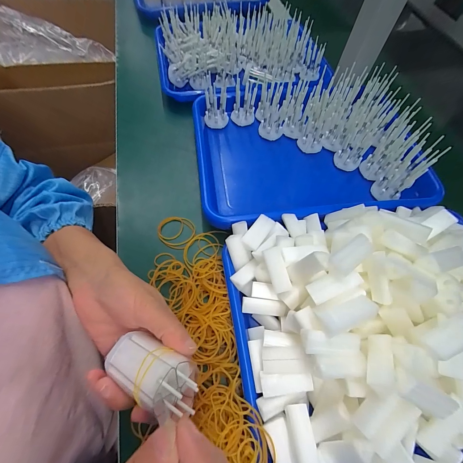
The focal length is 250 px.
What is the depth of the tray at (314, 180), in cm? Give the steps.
Endpoints: (193, 119), (443, 198)
Real span ≈ 39.6 cm
Span in pixels = √((443 − 193)² + (198 − 119)²) = 262 px
Depth = focal length × real span ÷ span in pixels = 250 × 39.6 ÷ 262 = 37.8 cm
